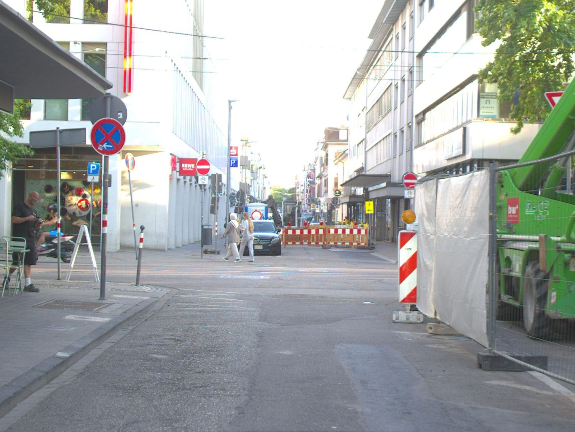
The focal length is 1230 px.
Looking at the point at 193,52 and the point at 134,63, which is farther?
the point at 193,52

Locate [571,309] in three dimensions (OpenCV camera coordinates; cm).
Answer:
(338, 110, 1464)

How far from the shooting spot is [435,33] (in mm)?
59716

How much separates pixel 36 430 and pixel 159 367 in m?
3.52

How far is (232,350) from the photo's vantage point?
13.6 m

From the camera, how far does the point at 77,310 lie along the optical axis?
1763 cm

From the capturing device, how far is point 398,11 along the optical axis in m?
72.5

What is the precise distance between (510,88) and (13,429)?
33.3 meters

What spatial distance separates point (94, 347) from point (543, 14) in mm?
26703

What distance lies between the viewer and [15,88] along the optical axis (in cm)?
2104

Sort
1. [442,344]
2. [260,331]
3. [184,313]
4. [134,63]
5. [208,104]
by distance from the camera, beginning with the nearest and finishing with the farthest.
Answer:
[442,344], [260,331], [184,313], [134,63], [208,104]

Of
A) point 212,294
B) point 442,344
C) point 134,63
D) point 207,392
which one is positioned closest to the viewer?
point 207,392

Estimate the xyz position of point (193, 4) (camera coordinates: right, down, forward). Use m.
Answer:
(-4.14, -9.29, 54.49)

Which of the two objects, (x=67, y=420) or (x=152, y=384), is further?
(x=152, y=384)

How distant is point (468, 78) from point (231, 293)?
89.0 feet

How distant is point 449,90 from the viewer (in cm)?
5362

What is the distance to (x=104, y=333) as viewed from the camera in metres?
15.0

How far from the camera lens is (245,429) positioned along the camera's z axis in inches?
340

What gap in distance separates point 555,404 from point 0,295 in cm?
913

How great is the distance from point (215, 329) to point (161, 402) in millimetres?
6162

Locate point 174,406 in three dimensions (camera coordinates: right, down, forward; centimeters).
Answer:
(-90, 149, 975)

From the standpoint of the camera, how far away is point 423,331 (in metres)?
16.1

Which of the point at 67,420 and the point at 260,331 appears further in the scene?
the point at 260,331
